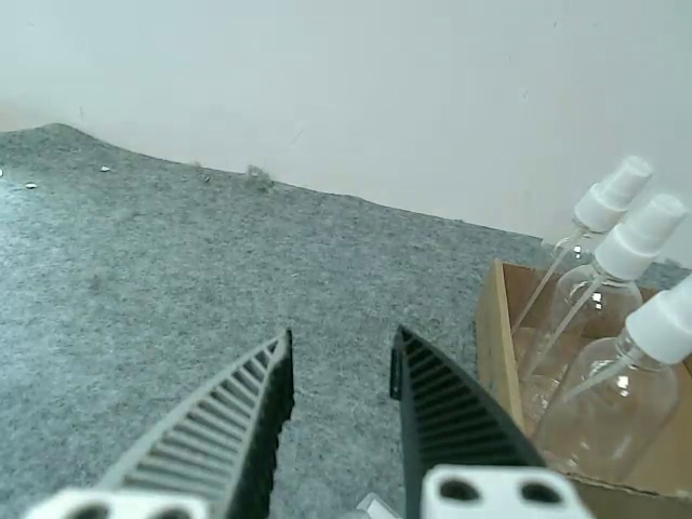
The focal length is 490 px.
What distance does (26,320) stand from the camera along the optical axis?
35.8cm

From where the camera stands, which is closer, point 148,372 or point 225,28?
point 148,372

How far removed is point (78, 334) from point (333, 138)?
1.080ft

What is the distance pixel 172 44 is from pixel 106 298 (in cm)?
30.8

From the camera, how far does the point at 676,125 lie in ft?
1.498

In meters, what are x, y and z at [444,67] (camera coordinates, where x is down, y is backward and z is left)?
(-0.193, -0.482, -0.099)

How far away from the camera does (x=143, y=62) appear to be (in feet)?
1.835

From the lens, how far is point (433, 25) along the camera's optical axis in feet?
1.516

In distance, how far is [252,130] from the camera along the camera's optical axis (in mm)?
571

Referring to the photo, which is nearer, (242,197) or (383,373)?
(383,373)

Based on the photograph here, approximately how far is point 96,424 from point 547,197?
47.5 centimetres

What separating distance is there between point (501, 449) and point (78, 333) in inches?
13.94

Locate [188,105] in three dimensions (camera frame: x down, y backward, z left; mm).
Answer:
(-185, -573, 182)

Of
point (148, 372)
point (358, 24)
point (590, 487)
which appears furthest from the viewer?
point (358, 24)

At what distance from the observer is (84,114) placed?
2.038 feet

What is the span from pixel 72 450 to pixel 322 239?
283 mm

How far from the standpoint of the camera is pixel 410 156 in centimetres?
54.3

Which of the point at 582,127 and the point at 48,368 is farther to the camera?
the point at 582,127

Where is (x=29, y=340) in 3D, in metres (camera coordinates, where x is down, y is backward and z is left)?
(0.054, -0.345, 0.222)

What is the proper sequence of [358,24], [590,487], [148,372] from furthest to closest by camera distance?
[358,24]
[148,372]
[590,487]

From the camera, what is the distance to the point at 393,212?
54.4 cm

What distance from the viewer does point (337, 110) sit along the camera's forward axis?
531 millimetres

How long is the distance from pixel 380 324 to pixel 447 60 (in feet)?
0.884
